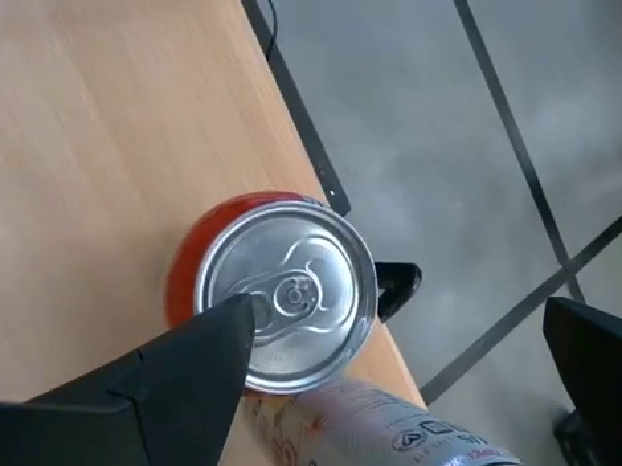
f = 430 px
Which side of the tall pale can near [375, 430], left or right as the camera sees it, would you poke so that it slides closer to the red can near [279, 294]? Right.
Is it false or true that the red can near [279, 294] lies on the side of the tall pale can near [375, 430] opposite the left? False.
